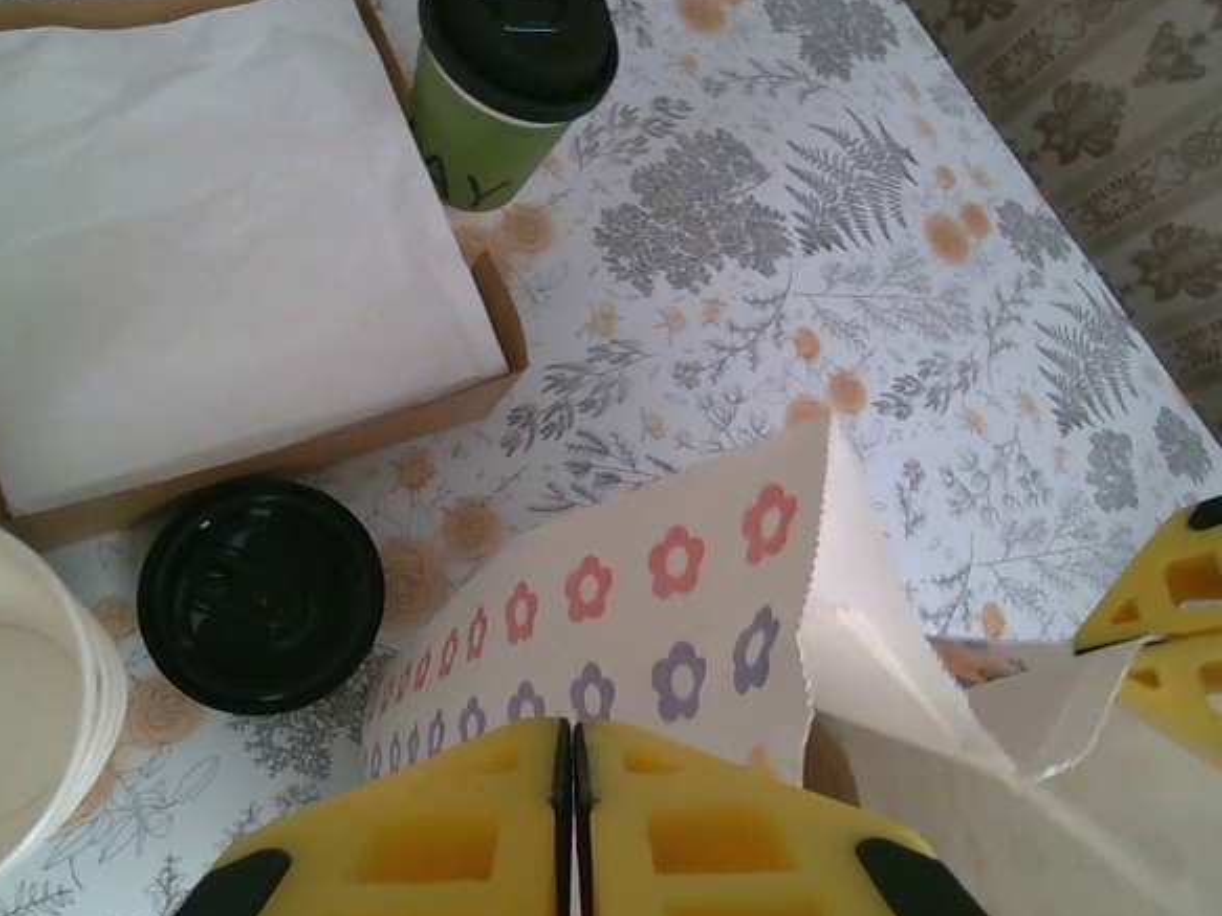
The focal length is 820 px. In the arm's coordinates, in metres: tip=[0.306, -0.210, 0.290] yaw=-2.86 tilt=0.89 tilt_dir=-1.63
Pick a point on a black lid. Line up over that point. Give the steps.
Black lid: pixel (260, 592)
Spot straight below the gripper: (319, 770)
Gap right in the image ~ -0.031 m
Gap up in the image ~ 0.066 m
Image right, in the arm's axes = (cos(yaw), sin(yaw)) = (cos(-2.86), sin(-2.86)) = (-0.961, -0.278)
Image up, in the arm's axes = (-sin(yaw), cos(yaw)) = (0.278, -0.961)
Move = gap right * image right + gap up * image up = -0.031 * (-0.961, -0.278) + 0.066 * (0.278, -0.961) = (0.048, -0.055) m
Goal = tip + move = (0.306, -0.210) + (0.048, -0.055) = (0.354, -0.265) m
Distance to move = sqrt(0.048**2 + (-0.055)**2) = 0.073 m
Lined up to begin with (within 0.02 m)? 0.073 >= 0.02, so no
